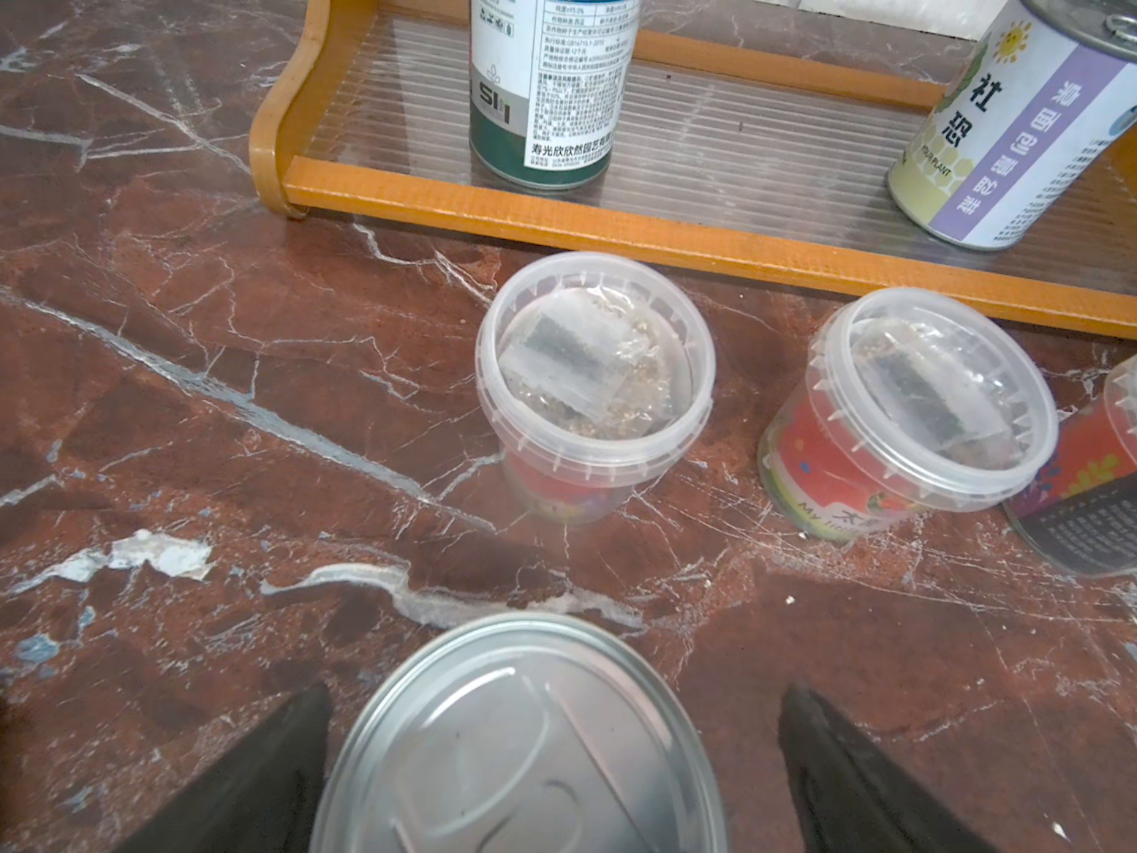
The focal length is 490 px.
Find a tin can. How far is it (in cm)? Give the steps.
Location: (1073, 65)
Endpoints: (977, 46), (1090, 162)
Span in pixels = √((1090 − 977)² + (162 − 46)²) = 162 px
Real span ≈ 6.9 cm
Depth = focal length × real span ÷ span in pixels = 490 × 6.9 ÷ 162 = 20.9 cm
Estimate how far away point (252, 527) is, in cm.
16.9
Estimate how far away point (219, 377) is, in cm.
19.3
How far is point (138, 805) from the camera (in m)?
0.132
